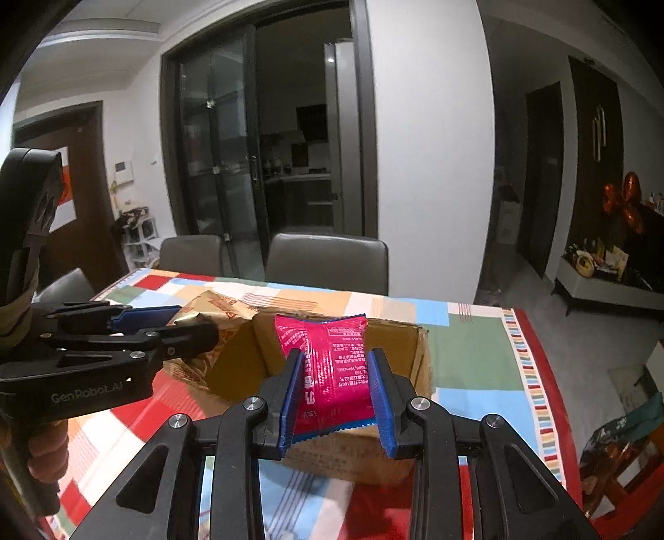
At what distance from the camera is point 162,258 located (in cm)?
88.0

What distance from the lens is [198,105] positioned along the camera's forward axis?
129.7 centimetres

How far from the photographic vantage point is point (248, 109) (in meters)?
1.232

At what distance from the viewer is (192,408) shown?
0.343m

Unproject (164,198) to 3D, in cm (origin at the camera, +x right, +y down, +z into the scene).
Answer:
(-136.1, -69.7, 161.6)

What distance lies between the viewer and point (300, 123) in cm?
302.1

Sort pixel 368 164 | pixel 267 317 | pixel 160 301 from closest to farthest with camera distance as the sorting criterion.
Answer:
pixel 267 317 → pixel 160 301 → pixel 368 164

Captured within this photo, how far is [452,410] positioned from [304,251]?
1.864 feet

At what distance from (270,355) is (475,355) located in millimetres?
368

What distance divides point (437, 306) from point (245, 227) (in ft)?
4.937

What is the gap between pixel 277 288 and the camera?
2.246 feet

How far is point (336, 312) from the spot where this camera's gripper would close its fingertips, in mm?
445

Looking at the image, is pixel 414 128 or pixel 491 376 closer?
pixel 491 376

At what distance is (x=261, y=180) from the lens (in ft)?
4.848

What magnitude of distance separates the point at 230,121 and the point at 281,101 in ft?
7.051

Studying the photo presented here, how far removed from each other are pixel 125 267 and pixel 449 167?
258.2 cm

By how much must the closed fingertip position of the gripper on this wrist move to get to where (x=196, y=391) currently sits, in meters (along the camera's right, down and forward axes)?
(-0.137, 0.066, 0.079)

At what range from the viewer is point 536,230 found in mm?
2223

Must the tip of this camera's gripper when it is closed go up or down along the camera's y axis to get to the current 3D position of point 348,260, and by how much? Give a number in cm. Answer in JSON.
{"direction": "up", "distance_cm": 10.6}

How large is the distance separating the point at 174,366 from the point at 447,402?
36.8cm

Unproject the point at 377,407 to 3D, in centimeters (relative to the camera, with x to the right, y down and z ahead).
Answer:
(1.6, 4.6, 9.0)

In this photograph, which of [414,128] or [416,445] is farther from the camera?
[414,128]

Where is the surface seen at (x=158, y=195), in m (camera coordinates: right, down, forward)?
(-1.431, -0.733, 1.617)

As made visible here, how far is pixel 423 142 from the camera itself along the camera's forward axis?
3.412 ft

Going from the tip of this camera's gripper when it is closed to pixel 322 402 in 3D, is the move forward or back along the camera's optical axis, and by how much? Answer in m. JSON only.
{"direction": "back", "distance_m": 0.020}

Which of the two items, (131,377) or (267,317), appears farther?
(267,317)

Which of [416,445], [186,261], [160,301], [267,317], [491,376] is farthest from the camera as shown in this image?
[186,261]
